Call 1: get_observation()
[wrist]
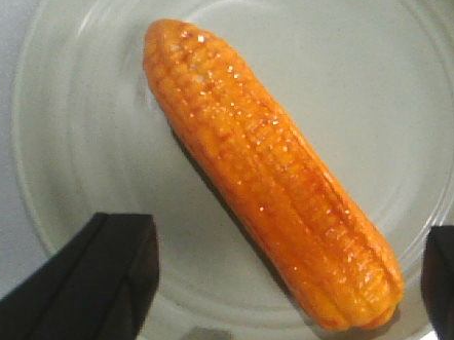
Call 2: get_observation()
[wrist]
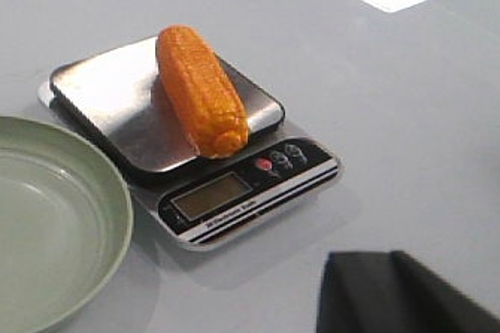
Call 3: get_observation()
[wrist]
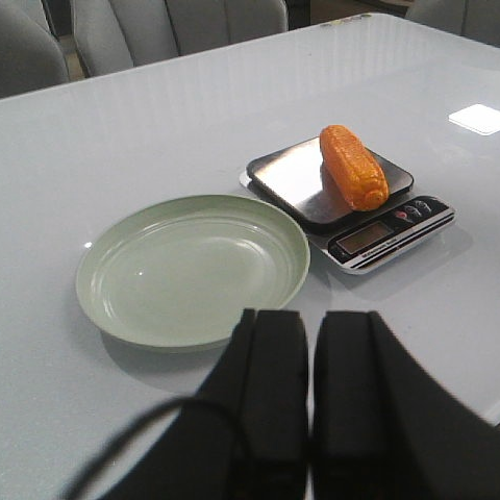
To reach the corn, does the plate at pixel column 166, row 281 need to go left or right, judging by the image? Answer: right
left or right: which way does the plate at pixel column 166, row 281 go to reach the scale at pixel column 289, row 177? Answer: right
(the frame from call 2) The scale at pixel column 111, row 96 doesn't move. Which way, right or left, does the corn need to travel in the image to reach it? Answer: left
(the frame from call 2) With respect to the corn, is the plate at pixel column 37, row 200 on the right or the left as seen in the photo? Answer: left
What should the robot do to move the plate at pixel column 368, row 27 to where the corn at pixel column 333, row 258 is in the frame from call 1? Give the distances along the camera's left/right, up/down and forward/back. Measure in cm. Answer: 2.0 left, 9.1 down, 5.7 back
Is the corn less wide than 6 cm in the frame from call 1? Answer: Yes.
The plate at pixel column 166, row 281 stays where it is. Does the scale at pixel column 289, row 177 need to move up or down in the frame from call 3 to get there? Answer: down
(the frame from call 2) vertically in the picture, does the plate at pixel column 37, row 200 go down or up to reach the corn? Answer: up
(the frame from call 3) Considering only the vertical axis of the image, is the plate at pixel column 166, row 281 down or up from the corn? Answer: down
